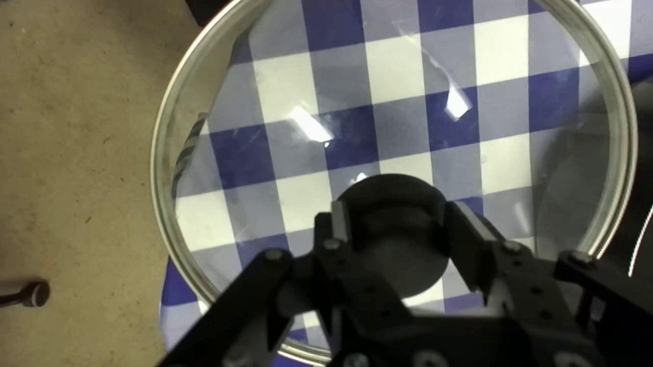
For this photo, is the black knob at (400, 264) or the spot at pixel (121, 316) closer to the camera?
the black knob at (400, 264)
Tell me the distance between the camera and the spot at pixel (269, 340). Answer in millimeters.
109 millimeters
The spot at pixel (370, 258) — depth (millimeters)?
156 millimeters
distance from camera to the spot at pixel (164, 157) (millimeters)?
195 millimeters
